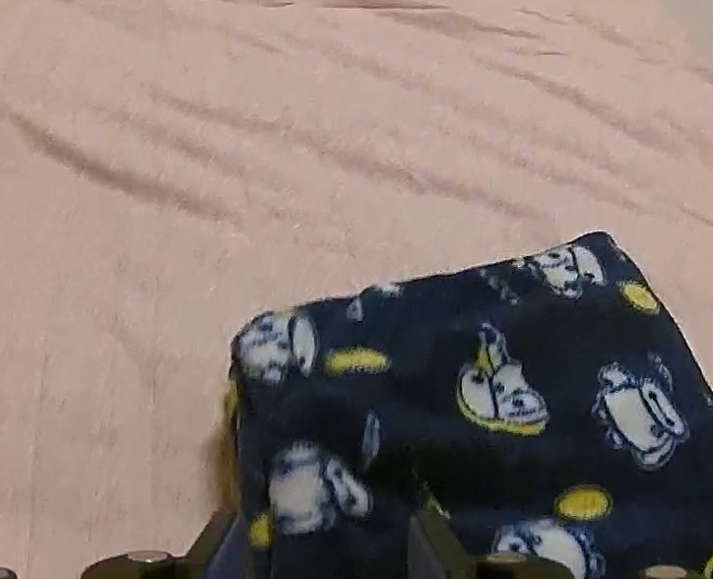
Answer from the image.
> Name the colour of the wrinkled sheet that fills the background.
Pale pink
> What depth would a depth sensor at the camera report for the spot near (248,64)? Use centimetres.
Approximately 66.6 cm
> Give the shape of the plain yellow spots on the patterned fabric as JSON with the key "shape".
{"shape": "oval"}
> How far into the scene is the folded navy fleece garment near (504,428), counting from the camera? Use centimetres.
Approximately 36.2 cm
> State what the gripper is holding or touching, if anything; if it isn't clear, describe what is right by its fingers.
Contact isn't clear; folded patterned fabric is by its fingers
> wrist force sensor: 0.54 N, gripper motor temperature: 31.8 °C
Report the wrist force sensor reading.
0.54 N
